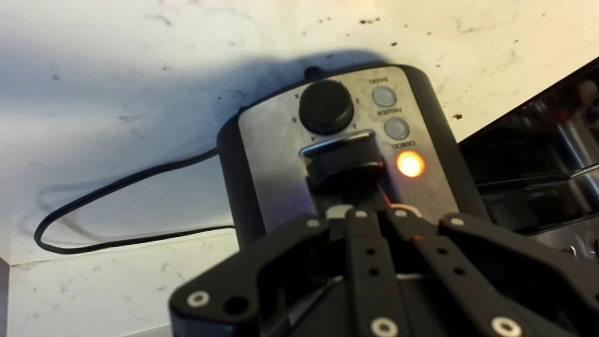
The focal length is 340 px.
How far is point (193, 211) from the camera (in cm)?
39.8
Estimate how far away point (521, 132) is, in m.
0.95
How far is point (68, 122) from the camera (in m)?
0.20
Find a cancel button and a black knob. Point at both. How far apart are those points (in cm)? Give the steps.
Cancel button: at (410, 164), depth ~ 15.7 cm
Black knob: at (325, 107), depth ~ 15.5 cm
Gap in the image plane ~ 4.6 cm
Depth gap = 15.7 - 15.5 = 0.2 cm
Total distance = sqrt(gap in the image plane**2 + depth gap**2) = sqrt(4.6**2 + 0.2**2) = 4.6 cm
